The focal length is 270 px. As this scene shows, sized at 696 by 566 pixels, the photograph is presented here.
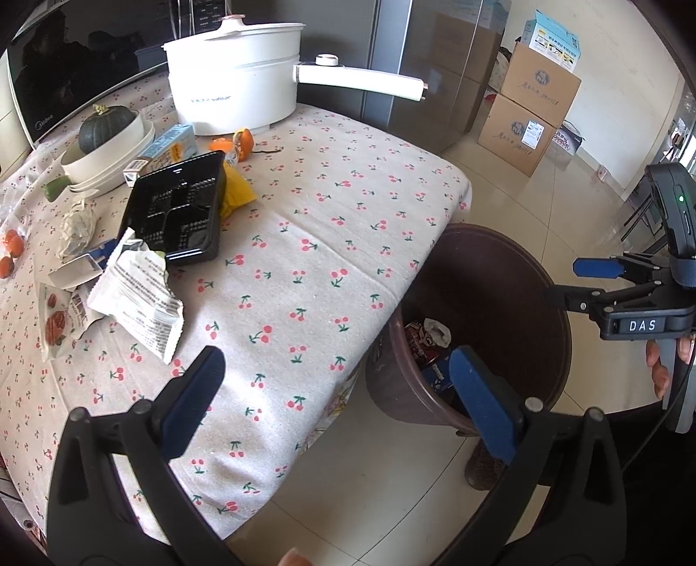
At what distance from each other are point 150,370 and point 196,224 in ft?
0.45

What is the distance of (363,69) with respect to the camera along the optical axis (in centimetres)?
32.8

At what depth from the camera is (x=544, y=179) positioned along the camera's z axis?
1.02m

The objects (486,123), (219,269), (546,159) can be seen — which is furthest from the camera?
(546,159)

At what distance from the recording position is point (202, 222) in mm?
223

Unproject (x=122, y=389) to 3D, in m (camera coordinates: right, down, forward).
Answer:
(-0.177, 0.095, 0.153)

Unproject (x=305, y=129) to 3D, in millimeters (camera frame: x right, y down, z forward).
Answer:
(-49, -228, 377)

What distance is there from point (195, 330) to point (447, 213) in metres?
0.28

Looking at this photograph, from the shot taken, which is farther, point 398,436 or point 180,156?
point 398,436

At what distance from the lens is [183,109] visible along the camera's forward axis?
0.30 metres

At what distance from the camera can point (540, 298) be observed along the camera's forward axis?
0.29 metres

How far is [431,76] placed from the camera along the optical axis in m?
0.47

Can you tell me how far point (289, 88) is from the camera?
1.138 feet

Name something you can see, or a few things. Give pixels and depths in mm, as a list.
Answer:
- bench (326, 244): 236 mm
- yellow bag (237, 190): 247 mm

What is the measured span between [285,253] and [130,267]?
0.13 meters

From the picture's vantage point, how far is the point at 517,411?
2.34 inches

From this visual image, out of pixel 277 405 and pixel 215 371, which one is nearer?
pixel 215 371

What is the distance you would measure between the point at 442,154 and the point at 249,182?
901mm
